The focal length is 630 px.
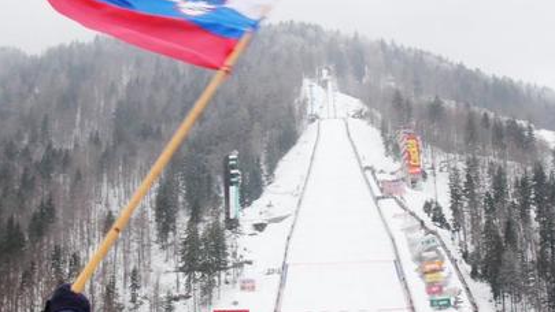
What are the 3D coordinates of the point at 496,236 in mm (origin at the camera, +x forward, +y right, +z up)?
(51698, 18315, -6698)

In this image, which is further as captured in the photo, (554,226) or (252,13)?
(554,226)

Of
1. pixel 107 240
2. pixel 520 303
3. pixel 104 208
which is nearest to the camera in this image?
pixel 107 240

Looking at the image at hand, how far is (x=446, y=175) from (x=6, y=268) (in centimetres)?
5013

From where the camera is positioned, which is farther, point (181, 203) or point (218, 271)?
point (181, 203)

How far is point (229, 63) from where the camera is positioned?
4526 millimetres

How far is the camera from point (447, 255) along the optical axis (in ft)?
170

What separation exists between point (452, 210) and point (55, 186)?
42054 millimetres

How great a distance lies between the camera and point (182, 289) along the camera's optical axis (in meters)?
54.8

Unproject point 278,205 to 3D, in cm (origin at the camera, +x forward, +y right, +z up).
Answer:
(6758, 20, -536)

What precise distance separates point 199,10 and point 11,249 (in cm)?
4807

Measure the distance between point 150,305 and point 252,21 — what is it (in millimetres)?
50829

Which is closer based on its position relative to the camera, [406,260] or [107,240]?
[107,240]

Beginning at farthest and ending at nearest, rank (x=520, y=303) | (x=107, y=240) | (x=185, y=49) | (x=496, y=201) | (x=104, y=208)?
1. (x=104, y=208)
2. (x=496, y=201)
3. (x=520, y=303)
4. (x=185, y=49)
5. (x=107, y=240)

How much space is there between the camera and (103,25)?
16.3ft

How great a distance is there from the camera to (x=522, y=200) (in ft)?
197

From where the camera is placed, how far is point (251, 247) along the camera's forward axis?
191 ft

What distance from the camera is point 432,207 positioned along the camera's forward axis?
62276 millimetres

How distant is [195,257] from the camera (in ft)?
173

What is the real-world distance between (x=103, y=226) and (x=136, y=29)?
6061cm

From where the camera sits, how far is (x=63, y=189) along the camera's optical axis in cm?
7033

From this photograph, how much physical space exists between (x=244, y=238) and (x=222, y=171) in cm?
1833

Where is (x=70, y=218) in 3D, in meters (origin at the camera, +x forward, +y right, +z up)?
(63.71, -20.31, -6.18)
